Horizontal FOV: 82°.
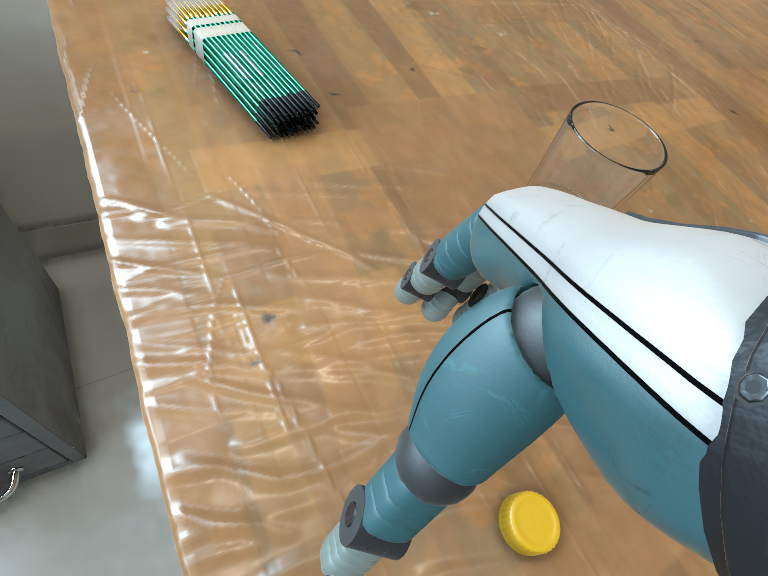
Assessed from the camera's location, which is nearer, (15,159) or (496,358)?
(496,358)

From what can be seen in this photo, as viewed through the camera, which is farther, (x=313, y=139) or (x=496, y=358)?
(x=313, y=139)

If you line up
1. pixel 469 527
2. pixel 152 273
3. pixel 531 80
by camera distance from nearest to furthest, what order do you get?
pixel 469 527 < pixel 152 273 < pixel 531 80

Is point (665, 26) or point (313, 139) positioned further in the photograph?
point (665, 26)

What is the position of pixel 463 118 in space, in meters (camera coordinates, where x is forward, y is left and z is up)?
(0.459, -0.083, 0.176)

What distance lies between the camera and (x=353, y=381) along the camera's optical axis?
27.3cm

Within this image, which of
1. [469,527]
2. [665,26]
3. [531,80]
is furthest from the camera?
[665,26]

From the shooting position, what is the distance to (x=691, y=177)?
0.500 m

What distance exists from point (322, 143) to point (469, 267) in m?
0.270

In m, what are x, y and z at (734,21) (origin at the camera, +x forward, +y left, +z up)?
(0.857, -0.681, 0.518)

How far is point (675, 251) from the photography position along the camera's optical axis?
6.5cm

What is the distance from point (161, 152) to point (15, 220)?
0.840m

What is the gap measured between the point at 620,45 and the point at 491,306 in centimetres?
75.4

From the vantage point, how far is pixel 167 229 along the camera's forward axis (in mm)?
302

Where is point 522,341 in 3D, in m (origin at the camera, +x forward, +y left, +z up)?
(0.086, -0.027, -0.010)

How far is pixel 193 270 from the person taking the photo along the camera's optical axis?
0.951 feet

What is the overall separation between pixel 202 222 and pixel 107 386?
78.4 centimetres

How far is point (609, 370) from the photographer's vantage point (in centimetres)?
6.3

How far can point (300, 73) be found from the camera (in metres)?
0.436

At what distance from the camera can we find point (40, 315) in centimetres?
80.8

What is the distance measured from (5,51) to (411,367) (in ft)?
2.739

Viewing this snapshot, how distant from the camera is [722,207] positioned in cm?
48.1

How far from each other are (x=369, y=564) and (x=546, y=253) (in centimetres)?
10.5
